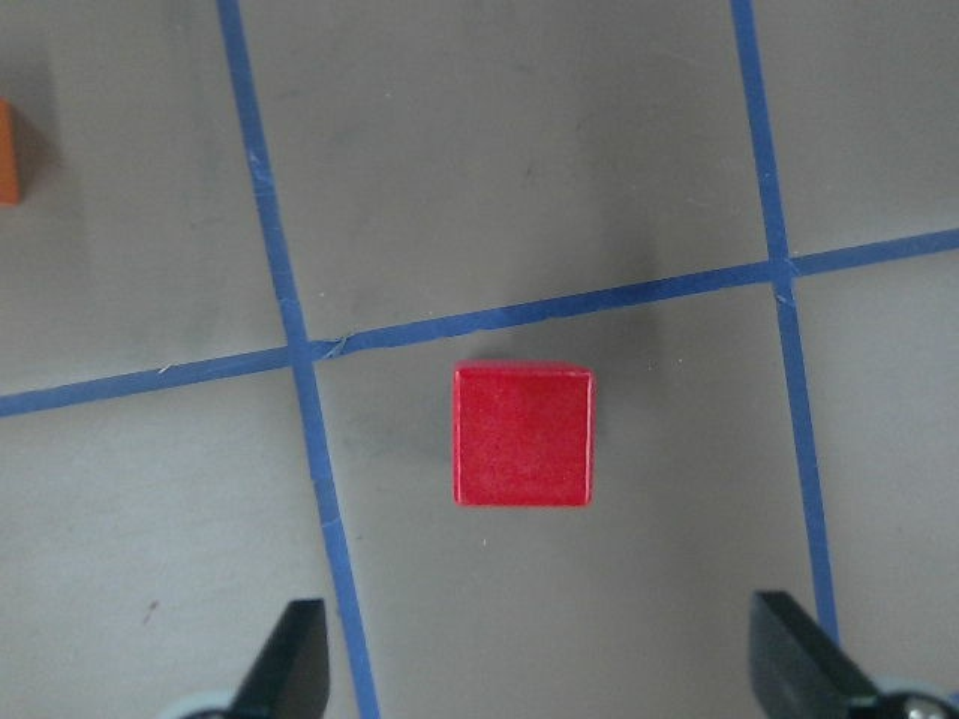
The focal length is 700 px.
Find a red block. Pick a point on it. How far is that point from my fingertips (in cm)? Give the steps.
Where the fingertips would meet: at (533, 610), depth ≈ 16.0 cm
Red block: at (520, 412), depth ≈ 24.5 cm
Ahead = object depth - fingertip depth = 24.5 - 16.0 = 8.5 cm
Right of the fingertips ≈ 0.2 cm
Down from the fingertips ≈ -3.9 cm
Straight-line distance = √(ahead² + right² + down²) = √(8.5² + 0.2² + (-3.9)²) = 9.4 cm
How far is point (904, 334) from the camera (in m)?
0.339
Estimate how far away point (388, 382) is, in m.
0.332
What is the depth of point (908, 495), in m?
0.345
